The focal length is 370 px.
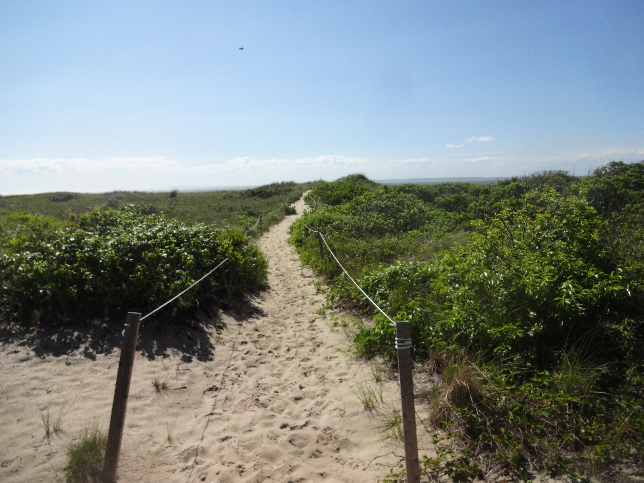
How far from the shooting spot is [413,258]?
8469mm

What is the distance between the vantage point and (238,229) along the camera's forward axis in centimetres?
1190

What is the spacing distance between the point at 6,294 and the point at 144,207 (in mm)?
7913

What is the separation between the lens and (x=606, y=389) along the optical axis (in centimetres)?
335

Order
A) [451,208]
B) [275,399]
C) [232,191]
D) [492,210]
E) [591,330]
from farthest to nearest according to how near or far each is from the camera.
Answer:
1. [232,191]
2. [451,208]
3. [492,210]
4. [275,399]
5. [591,330]

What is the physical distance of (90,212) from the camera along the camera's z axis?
945 cm

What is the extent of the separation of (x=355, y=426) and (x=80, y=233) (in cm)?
535

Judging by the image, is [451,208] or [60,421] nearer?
[60,421]

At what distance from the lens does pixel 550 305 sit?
4.00m

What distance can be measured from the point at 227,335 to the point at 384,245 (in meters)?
5.13

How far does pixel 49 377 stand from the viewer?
457 centimetres

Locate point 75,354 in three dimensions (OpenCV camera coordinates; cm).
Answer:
(-333, 153, 503)

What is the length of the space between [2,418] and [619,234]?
7686 mm

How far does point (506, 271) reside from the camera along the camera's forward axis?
450 cm

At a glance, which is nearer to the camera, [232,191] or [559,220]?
[559,220]

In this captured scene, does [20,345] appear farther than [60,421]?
Yes

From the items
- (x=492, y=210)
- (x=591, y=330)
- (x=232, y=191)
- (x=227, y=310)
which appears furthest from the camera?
(x=232, y=191)

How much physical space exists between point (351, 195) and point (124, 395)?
2333 cm

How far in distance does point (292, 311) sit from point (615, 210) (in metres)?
9.56

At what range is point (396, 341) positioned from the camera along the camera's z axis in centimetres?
280

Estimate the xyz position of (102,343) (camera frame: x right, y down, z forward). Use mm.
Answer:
(-3119, 1452, 5285)

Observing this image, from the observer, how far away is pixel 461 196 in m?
19.2

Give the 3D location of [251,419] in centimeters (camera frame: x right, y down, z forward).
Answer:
(-80, 201, 421)
